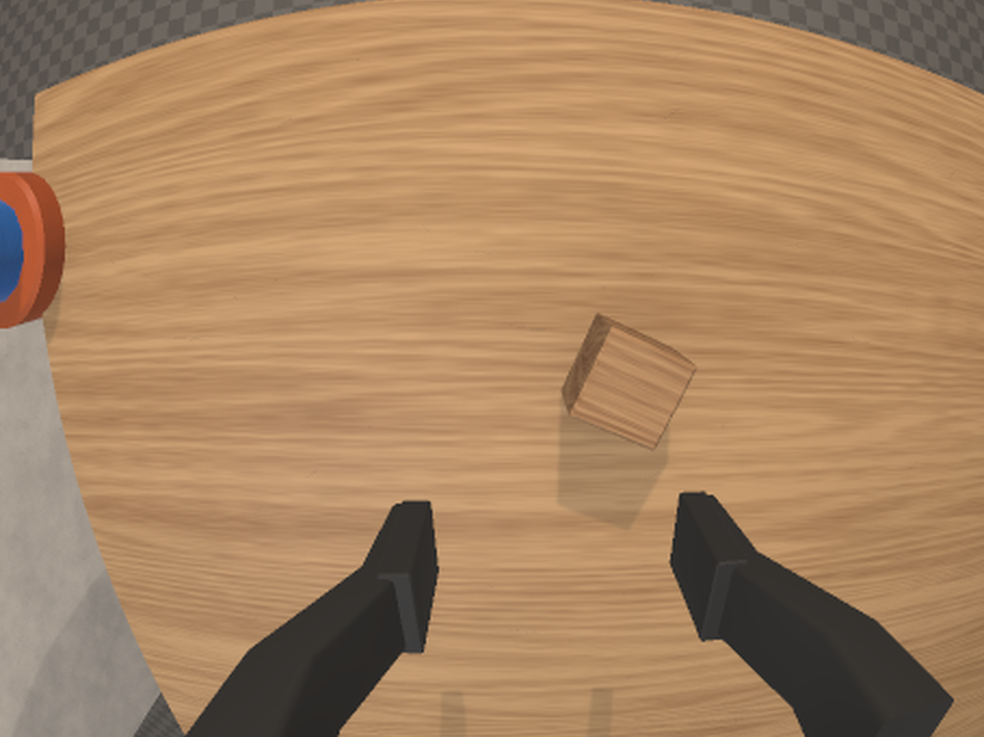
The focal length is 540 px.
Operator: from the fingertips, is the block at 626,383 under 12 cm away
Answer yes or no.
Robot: Yes.
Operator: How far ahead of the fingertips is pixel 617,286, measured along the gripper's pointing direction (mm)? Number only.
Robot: 109
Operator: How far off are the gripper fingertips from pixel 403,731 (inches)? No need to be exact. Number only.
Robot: 11
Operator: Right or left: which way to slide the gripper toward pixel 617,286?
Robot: right
